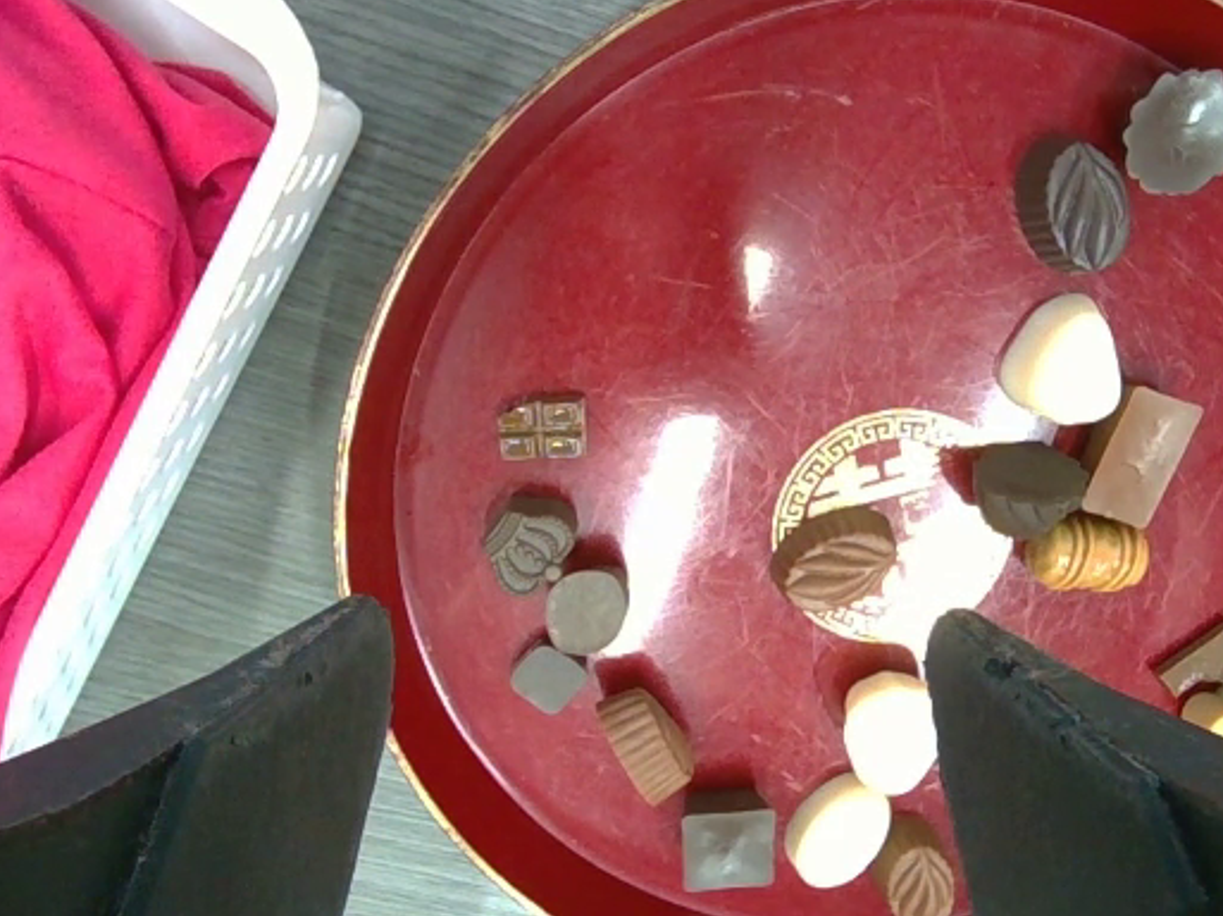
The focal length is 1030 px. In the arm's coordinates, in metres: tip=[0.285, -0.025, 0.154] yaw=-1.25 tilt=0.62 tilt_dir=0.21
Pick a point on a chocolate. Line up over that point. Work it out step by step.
Chocolate: at (1138, 442)
Going straight down, the gripper lands at: (621, 438)
Error right in the picture: about 0.137 m
Error up in the picture: about 0.001 m
Picture right, in the arm's axes = (cos(yaw), sin(yaw)) = (cos(-1.25), sin(-1.25)) = (0.315, -0.949)
Picture up, in the arm's axes = (-sin(yaw), cos(yaw)) = (0.949, 0.315)
Move = error right * picture right + error up * picture up = 0.137 * (0.315, -0.949) + 0.001 * (0.949, 0.315) = (0.044, -0.130) m
Target = tip + move = (0.285, -0.025) + (0.044, -0.130) = (0.329, -0.155) m
Length of the move = sqrt(0.044^2 + (-0.130)^2) = 0.137 m
Lined up to begin with (within 0.02 m)? 0.137 >= 0.02, so no
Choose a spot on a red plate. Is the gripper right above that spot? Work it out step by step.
Red plate: at (718, 251)
Going straight down, the gripper lands at: (621, 438)
Error right in the picture: about 0.026 m
Error up in the picture: about 0.049 m
Picture right, in the arm's axes = (cos(yaw), sin(yaw)) = (cos(-1.25), sin(-1.25)) = (0.315, -0.949)
Picture up, in the arm's axes = (-sin(yaw), cos(yaw)) = (0.949, 0.315)
Move = error right * picture right + error up * picture up = 0.026 * (0.315, -0.949) + 0.049 * (0.949, 0.315) = (0.055, -0.009) m
Target = tip + move = (0.285, -0.025) + (0.055, -0.009) = (0.340, -0.034) m
Length of the move = sqrt(0.055^2 + (-0.009)^2) = 0.056 m
Lined up (within 0.02 m)? 0.056 >= 0.02, so no
